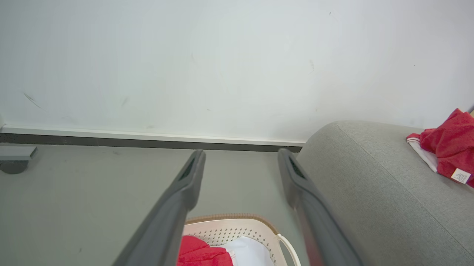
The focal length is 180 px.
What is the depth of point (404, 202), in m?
0.37
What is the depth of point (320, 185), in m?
0.55
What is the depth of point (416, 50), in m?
0.73
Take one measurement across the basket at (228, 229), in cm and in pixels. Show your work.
Real span ≈ 22.4 cm
Endpoints: (192, 218), (294, 249)
Apparent span = √((294 - 192)² + (249 - 218)²) = 107 px
